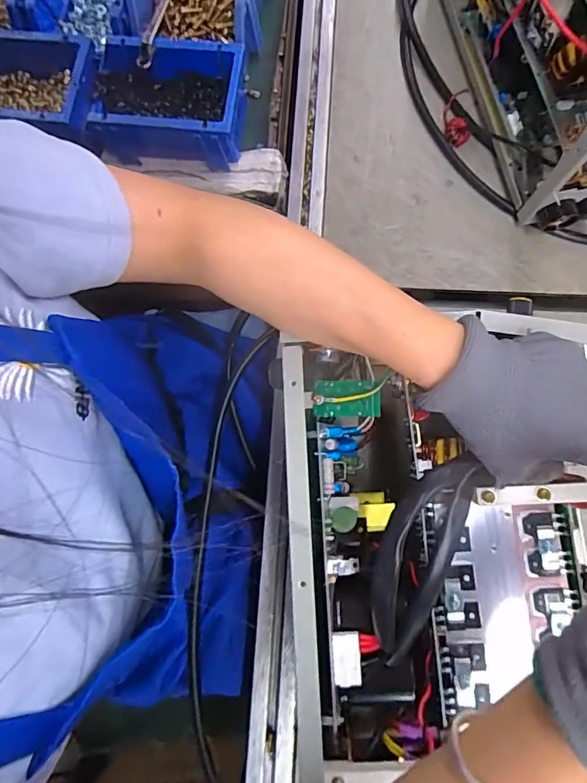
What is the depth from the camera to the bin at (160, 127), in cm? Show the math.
Opposite edges: (90, 104), (245, 104)
Actual span across the view: about 15.8 cm
Span in pixels = 245 - 90 = 155 px
Focal length: about 480 px
Depth = focal length * actual span / span in pixels = 480 * 15.8 / 155 = 48.9 cm
